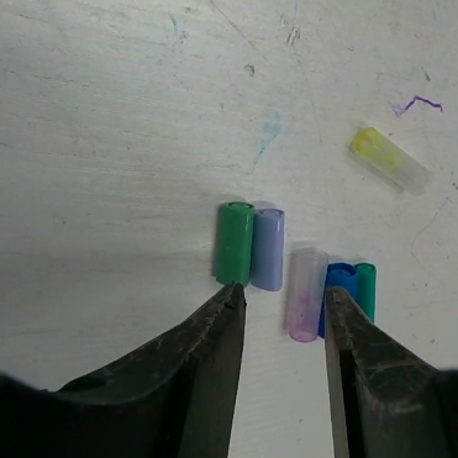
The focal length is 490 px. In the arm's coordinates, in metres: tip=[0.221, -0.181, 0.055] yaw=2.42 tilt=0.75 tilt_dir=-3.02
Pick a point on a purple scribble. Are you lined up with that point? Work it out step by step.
Purple scribble: pixel (399, 110)
Where the gripper would land if lowered vertically: (236, 259)
Error right in the picture ≈ 0.079 m
Error up in the picture ≈ 0.050 m
Picture right, in the arm's axes = (cos(yaw), sin(yaw)) = (cos(2.42), sin(2.42)) = (-0.751, 0.661)
Picture up, in the arm's axes = (-sin(yaw), cos(yaw)) = (-0.661, -0.751)
Move = error right × picture right + error up × picture up = 0.079 × (-0.751, 0.661) + 0.050 × (-0.661, -0.751) = (-0.092, 0.015) m
Goal = tip + move = (0.221, -0.181) + (-0.092, 0.015) = (0.129, -0.166) m
Distance to move = √((-0.092)² + 0.015²) = 0.093 m
Lined up (within 0.02 m)? 0.093 ≥ 0.02, so no
